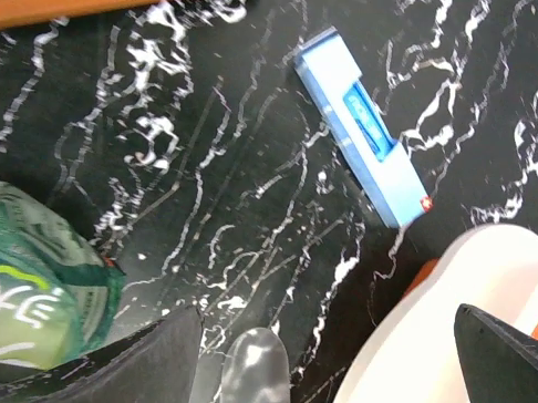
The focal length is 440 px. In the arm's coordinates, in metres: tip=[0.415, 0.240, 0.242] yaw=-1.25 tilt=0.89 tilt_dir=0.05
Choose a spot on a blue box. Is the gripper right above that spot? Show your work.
Blue box: pixel (327, 69)
Spot straight below the gripper: (251, 279)
Error right in the picture ≈ 0.056 m
Error up in the picture ≈ 0.167 m
Picture right, in the arm's axes = (cos(yaw), sin(yaw)) = (cos(-1.25), sin(-1.25)) = (0.315, -0.949)
Picture up, in the arm's axes = (-sin(yaw), cos(yaw)) = (0.949, 0.315)
Move = error right * picture right + error up * picture up = 0.056 * (0.315, -0.949) + 0.167 * (0.949, 0.315) = (0.176, -0.001) m
Target = tip + move = (0.415, 0.240) + (0.176, -0.001) = (0.591, 0.239) m
Length of the move = sqrt(0.176^2 + (-0.001)^2) = 0.176 m
Lined up (within 0.02 m)? 0.176 >= 0.02, so no
